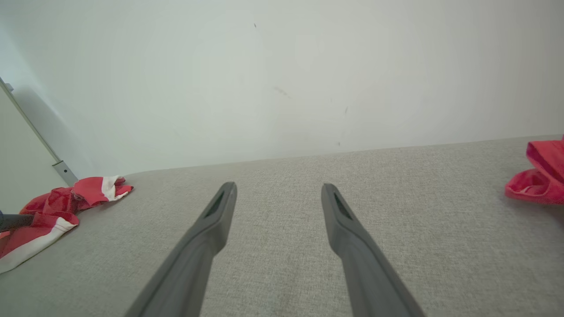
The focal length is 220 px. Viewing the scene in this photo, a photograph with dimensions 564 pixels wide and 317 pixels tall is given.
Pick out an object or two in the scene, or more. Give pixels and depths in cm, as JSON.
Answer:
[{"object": "wall", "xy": [282, 65], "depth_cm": 53.9}]

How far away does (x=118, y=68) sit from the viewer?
69.6 centimetres

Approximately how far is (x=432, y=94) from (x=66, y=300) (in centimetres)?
69.6

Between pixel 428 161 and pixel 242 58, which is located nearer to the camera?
pixel 428 161

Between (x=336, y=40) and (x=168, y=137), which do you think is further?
(x=168, y=137)

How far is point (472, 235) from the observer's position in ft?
0.524

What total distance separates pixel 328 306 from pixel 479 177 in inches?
7.83

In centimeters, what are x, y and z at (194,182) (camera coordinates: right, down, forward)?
(-15.9, 1.4, 39.2)

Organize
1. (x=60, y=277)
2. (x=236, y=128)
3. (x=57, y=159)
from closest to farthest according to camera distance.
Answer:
(x=60, y=277) → (x=236, y=128) → (x=57, y=159)

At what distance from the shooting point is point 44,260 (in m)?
0.301

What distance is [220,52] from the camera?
56.9cm

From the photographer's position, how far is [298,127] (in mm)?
610

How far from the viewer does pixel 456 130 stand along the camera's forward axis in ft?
1.624

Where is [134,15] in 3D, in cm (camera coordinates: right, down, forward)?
(-41.2, -44.9, 58.6)

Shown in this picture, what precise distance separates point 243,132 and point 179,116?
0.235 meters

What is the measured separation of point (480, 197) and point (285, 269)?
186mm

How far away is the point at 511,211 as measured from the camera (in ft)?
0.549

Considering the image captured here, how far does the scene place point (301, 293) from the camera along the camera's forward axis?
15.7 cm
